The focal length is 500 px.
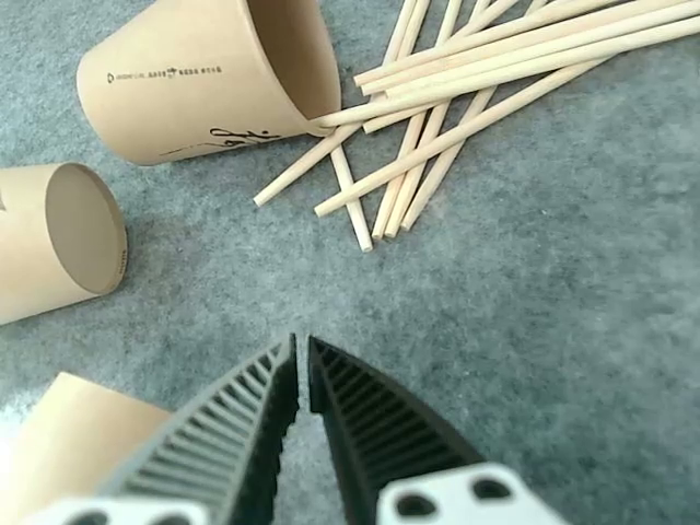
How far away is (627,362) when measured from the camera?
0.435ft

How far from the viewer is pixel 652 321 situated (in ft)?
0.44

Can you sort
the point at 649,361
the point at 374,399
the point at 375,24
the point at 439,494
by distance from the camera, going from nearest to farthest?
the point at 439,494 → the point at 374,399 → the point at 649,361 → the point at 375,24

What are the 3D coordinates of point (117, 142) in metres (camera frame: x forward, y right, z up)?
(0.170, -0.076, 0.039)

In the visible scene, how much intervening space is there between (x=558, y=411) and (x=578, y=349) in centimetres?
1.8

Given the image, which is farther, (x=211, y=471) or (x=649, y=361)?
(x=649, y=361)

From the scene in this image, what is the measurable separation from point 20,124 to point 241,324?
15.5 centimetres

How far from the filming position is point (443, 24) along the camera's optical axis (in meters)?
0.18

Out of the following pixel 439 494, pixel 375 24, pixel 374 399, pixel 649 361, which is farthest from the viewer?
pixel 375 24

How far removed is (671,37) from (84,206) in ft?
0.62

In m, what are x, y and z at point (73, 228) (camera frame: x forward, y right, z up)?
(0.151, -0.081, 0.008)

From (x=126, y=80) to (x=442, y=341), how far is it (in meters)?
0.13

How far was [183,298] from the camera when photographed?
0.17m

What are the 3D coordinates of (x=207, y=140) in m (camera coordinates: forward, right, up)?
(0.168, -0.045, 0.039)

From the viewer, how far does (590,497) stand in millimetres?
124

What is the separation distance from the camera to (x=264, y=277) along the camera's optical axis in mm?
166

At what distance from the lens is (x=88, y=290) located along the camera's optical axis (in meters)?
0.15

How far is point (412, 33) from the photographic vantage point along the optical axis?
0.18 meters

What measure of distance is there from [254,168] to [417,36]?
0.08 m

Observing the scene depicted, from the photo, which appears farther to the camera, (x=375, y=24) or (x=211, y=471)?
(x=375, y=24)

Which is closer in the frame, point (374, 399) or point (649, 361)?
point (374, 399)

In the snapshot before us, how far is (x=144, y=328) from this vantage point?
0.559ft

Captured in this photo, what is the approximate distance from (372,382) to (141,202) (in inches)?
5.02
